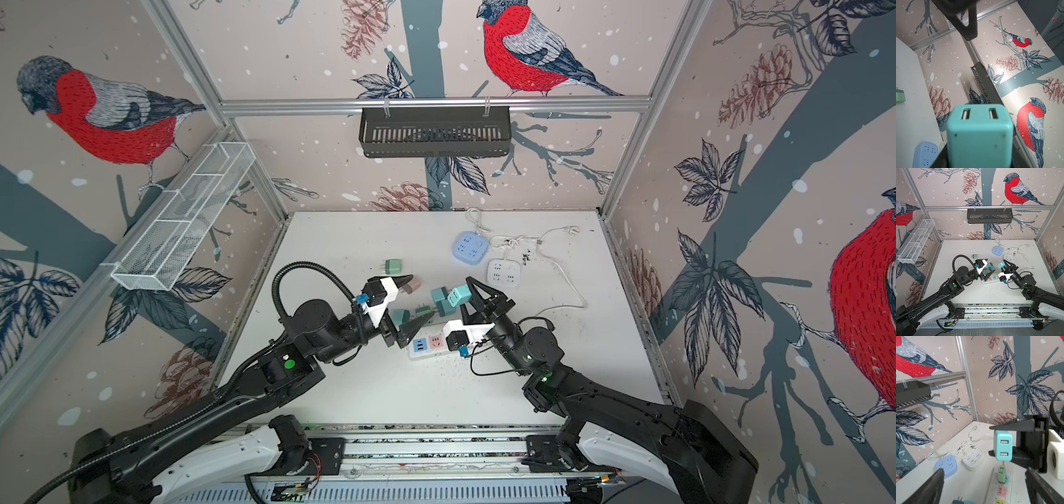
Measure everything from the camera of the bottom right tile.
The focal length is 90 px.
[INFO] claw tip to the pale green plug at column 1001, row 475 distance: 29.9 centimetres
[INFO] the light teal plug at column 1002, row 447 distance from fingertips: 6.1 centimetres
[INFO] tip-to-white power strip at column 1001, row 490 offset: 6.7 centimetres to the right, 28.7 centimetres down and 13.6 centimetres forward
